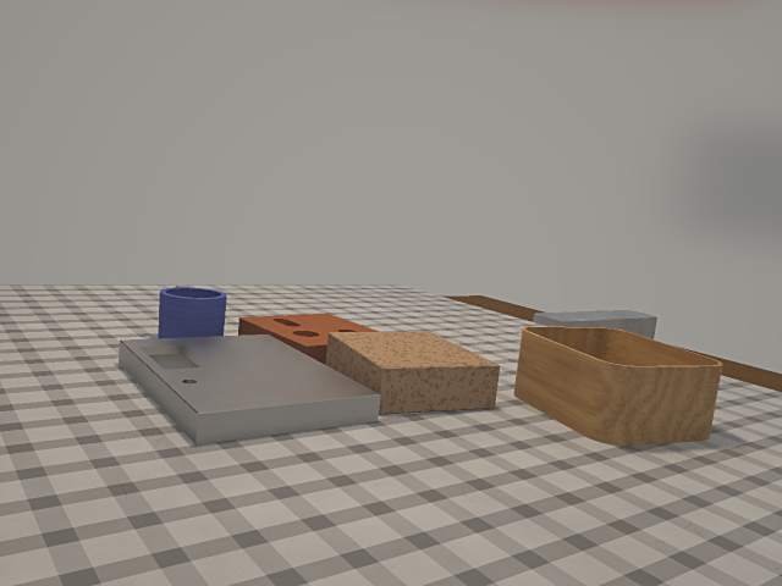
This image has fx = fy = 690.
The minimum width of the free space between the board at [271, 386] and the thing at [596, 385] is 12.2 centimetres.
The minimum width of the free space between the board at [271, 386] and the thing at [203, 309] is 2.5 centimetres.
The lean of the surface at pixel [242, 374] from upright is 90 degrees.
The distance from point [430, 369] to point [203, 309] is 20.0 centimetres.
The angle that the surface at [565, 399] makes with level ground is 90 degrees.
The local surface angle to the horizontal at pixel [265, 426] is 90 degrees.
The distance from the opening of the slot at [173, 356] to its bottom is 0.6 centimetres.
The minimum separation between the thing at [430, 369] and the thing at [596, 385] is 3.1 centimetres.
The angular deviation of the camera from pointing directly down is 82 degrees.
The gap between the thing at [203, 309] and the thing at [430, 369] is 9.9 centimetres.
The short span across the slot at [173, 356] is 2.9 centimetres.
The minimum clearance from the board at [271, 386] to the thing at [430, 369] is 0.6 centimetres.
